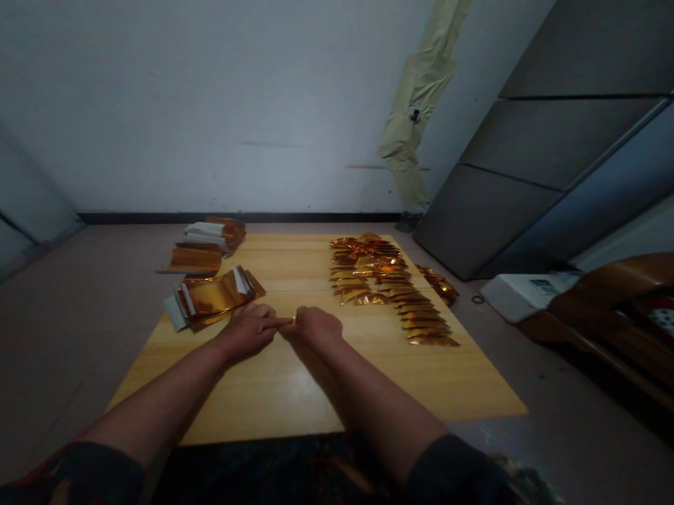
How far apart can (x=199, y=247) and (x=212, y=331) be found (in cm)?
29.2

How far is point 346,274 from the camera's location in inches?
22.09

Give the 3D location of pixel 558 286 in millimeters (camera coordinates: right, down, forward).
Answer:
(1050, 214, 1186)

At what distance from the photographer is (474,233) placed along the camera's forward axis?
4.177 ft

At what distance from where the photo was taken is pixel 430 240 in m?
1.541

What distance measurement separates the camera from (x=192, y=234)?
52.7 centimetres

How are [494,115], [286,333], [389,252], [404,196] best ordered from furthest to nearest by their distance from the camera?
[404,196]
[494,115]
[389,252]
[286,333]

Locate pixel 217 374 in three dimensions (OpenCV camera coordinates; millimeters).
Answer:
(-177, 238, 312)

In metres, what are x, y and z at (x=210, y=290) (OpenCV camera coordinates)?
(-0.264, 0.105, 0.438)

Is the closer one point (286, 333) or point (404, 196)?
point (286, 333)

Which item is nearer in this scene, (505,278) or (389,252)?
(389,252)

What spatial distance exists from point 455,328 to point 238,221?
2.048 ft

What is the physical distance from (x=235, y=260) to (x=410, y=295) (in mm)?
452

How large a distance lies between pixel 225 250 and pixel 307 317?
0.339m

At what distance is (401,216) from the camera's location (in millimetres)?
1801

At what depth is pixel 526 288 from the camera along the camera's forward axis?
1165mm

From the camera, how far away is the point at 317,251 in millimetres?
643

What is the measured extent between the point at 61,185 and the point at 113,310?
4.233 ft

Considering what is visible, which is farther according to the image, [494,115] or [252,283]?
[494,115]

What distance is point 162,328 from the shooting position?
38.6 centimetres

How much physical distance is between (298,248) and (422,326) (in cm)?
40.0

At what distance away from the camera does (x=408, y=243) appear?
166.8cm

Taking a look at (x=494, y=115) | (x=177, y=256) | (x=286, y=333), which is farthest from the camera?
(x=494, y=115)
